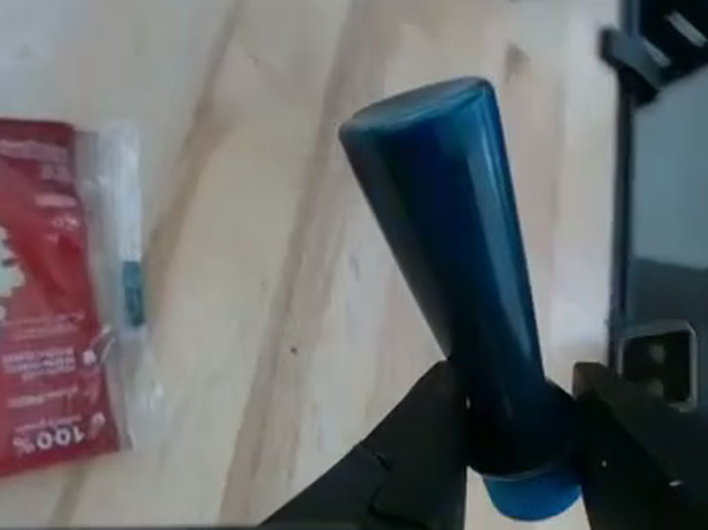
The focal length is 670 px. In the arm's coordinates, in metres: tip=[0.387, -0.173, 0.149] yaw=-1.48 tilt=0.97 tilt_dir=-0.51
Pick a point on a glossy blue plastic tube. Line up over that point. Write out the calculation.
Glossy blue plastic tube: pixel (461, 252)
Spot straight below the gripper: (201, 463)
Error right in the picture: about -0.026 m (as if seen from straight overhead; perspective puts the point's pixel right of the landing spot)
Error up in the picture: about 0.010 m
Picture right, in the arm's axes = (cos(yaw), sin(yaw)) = (cos(-1.48), sin(-1.48)) = (0.091, -0.996)
Picture up, in the arm's axes = (-sin(yaw), cos(yaw)) = (0.996, 0.091)
Move = error right * picture right + error up * picture up = -0.026 * (0.091, -0.996) + 0.010 * (0.996, 0.091) = (0.008, 0.027) m
Goal = tip + move = (0.387, -0.173) + (0.008, 0.027) = (0.395, -0.146) m
Distance to move = sqrt(0.008^2 + 0.027^2) = 0.028 m
Lined up to begin with (within 0.02 m)? 0.028 >= 0.02, so no
